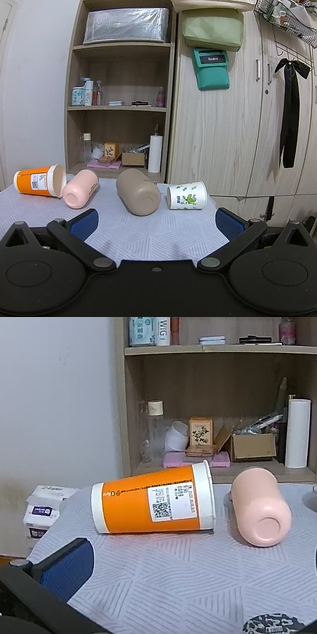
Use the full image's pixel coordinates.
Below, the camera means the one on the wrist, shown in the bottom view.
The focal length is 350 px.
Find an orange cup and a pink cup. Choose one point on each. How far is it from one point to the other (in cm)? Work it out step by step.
Orange cup: at (155, 504), depth ≈ 37.5 cm
Pink cup: at (259, 513), depth ≈ 35.9 cm
Offset across the image ≈ 11.2 cm
Depth offset = 37.5 - 35.9 = 1.6 cm
Straight-line distance = √(offset across the image² + depth offset²) = √(11.2² + 1.6²) = 11.3 cm
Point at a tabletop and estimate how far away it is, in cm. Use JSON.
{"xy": [196, 582], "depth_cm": 31.4}
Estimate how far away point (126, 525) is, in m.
0.38
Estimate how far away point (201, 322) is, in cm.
100.4
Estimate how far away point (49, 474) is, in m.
1.23
